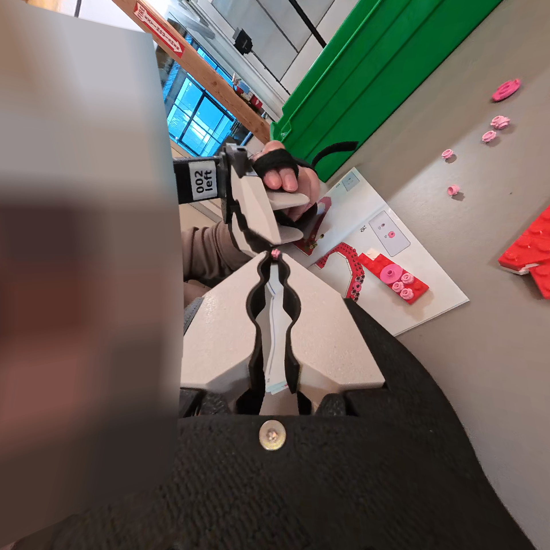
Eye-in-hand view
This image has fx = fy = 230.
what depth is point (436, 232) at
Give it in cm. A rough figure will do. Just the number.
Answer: 17
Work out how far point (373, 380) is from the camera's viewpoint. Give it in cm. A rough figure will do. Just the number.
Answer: 6
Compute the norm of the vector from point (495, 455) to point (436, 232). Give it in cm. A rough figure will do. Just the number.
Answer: 13
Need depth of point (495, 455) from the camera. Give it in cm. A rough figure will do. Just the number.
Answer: 9
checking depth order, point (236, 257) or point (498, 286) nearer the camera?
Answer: point (498, 286)
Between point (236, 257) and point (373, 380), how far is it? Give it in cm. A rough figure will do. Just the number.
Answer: 38
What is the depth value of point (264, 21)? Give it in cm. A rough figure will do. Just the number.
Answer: 368
